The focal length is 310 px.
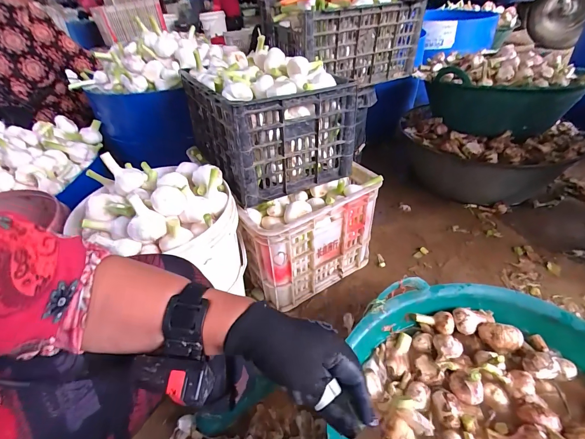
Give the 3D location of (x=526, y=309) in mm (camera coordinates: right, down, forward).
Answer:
(464, 179, 612)

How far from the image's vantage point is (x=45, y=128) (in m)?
0.957

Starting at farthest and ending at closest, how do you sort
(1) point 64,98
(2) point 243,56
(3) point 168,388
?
(1) point 64,98, (2) point 243,56, (3) point 168,388

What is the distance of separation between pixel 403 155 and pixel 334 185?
1.926ft

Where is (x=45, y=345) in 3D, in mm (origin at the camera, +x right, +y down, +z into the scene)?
(-217, 110, 271)

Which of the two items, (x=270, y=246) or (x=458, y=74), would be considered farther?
(x=458, y=74)

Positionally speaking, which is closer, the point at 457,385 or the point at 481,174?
the point at 457,385

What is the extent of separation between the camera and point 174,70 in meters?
0.947

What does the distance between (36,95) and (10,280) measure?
1418mm

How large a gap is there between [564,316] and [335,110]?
23.72 inches

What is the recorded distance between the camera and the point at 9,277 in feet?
0.709

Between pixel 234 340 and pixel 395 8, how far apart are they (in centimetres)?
105.3

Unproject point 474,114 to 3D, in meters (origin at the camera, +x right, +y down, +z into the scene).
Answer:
(0.620, -0.357, 1.051)

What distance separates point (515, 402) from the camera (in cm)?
52.6

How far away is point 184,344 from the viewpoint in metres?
0.281

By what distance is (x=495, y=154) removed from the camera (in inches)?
38.48

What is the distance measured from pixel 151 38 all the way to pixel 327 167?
2.647 feet

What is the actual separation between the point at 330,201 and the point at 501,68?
0.817m

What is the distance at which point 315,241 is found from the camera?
2.466ft

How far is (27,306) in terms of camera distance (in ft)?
0.772

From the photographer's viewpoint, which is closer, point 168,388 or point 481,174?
point 168,388

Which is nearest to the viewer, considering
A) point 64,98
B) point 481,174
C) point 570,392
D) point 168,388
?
point 168,388

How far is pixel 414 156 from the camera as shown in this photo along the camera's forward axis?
46.39 inches
